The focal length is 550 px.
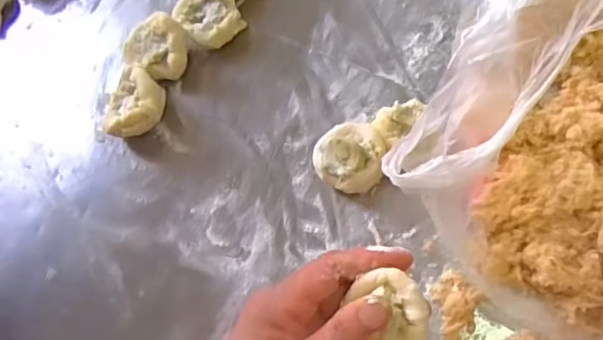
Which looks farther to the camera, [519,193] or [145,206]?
[145,206]

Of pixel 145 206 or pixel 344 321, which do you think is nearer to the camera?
pixel 344 321

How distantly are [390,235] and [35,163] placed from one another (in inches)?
10.68

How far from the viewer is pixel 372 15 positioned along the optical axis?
456 millimetres

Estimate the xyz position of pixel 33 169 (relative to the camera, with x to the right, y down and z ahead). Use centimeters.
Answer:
(-19.7, -0.1, 44.3)

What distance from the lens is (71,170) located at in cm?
44.0

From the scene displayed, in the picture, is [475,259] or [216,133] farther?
[216,133]

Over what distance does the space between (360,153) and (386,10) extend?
143mm

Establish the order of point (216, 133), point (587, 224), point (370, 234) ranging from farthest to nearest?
point (216, 133), point (370, 234), point (587, 224)

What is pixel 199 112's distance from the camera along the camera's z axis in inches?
17.28

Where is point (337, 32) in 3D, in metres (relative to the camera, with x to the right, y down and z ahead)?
(0.032, -0.113, 0.452)

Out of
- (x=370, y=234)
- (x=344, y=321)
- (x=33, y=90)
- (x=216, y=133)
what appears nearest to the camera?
(x=344, y=321)

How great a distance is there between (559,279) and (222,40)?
11.96 inches

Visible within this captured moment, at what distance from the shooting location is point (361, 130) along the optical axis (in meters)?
0.397

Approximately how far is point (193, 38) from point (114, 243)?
164 millimetres

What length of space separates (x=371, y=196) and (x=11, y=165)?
272 mm

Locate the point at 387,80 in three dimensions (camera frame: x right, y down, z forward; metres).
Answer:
(0.070, -0.071, 0.434)

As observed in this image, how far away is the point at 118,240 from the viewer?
410mm

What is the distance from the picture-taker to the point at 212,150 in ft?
1.397

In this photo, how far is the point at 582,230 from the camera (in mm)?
334

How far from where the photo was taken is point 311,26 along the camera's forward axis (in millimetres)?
457

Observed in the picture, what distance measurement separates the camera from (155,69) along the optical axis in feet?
1.450

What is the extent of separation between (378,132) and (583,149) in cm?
14.2
